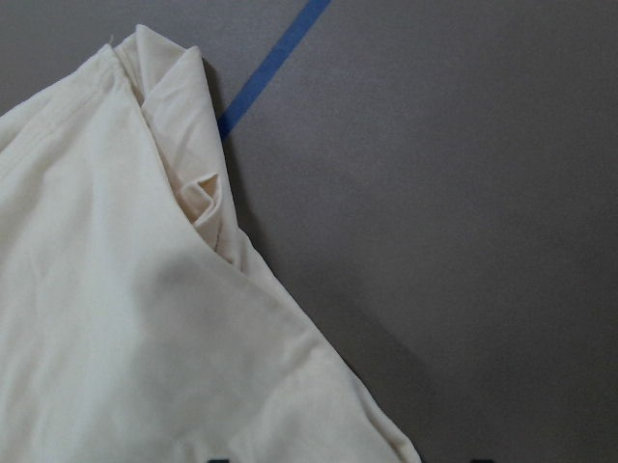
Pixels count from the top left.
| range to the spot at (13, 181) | 0.24 m |
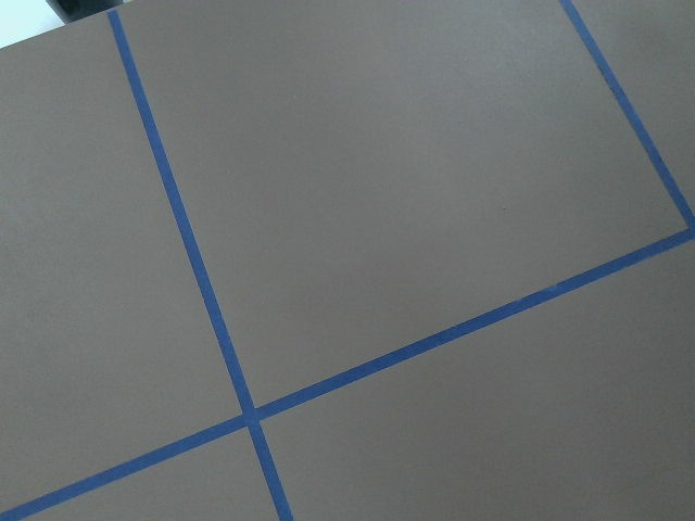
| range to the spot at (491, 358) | 0.40 m |
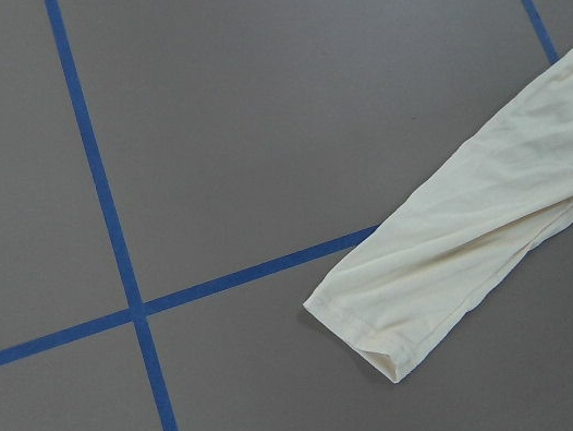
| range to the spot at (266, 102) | 0.42 m |
